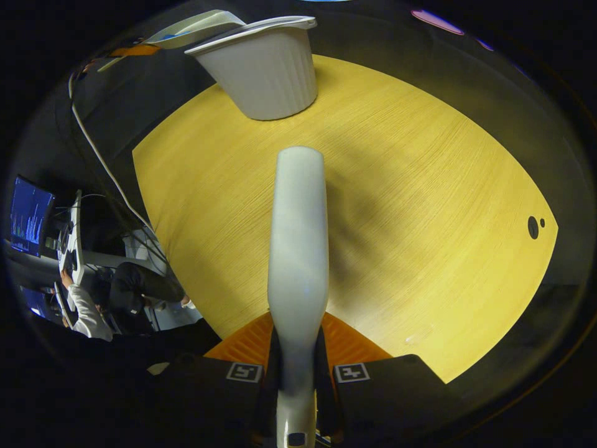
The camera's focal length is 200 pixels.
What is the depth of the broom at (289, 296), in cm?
10.7
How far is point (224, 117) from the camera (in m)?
0.298
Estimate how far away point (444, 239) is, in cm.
20.5
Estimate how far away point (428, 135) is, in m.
0.226
